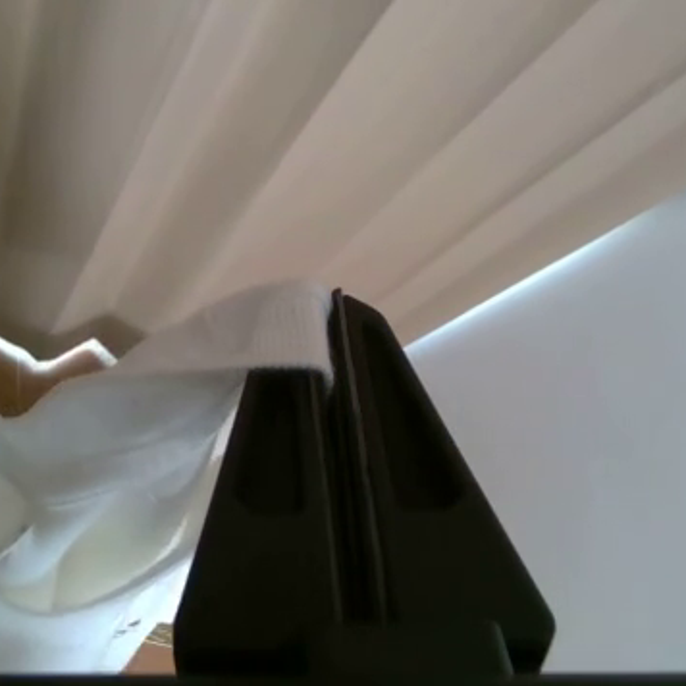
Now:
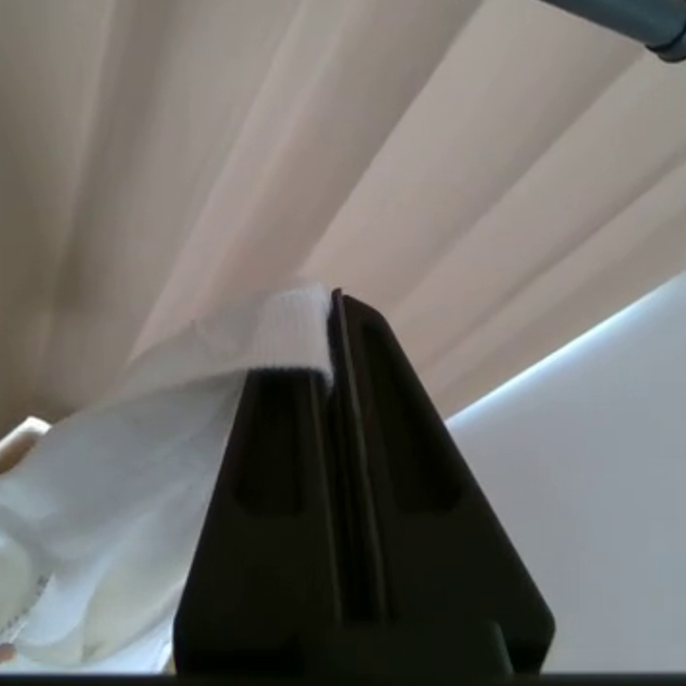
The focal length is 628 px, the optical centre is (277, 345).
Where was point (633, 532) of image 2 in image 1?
[573, 463]
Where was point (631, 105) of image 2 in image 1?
[612, 29]
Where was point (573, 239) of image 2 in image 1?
[541, 172]
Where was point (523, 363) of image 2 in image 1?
[483, 295]
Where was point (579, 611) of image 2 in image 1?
[516, 534]
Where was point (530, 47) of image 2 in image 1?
out of view
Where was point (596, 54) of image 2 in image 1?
out of view
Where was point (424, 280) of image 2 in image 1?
[388, 207]
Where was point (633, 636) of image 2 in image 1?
[564, 558]
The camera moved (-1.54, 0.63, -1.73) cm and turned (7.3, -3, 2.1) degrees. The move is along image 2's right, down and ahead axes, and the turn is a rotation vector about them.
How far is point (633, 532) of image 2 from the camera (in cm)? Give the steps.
In image 1: (573, 463)
Lens distortion: small
With the camera's turn undone = (573, 463) rotated by (-7.3, 3, -2.1) degrees = (631, 540)
Disparity in y = 540 - 532 = 8 px, too small to triangulate
Estimated depth ≈ 102.8 cm
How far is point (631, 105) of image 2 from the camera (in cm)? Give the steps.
In image 1: (612, 29)
Lens distortion: small
With the camera's turn undone = (612, 29) rotated by (-7.3, 3, -2.1) degrees = (625, 104)
Disparity in x = 625 - 631 = -6 px, too small to triangulate
Estimated depth ≈ 60.4 cm
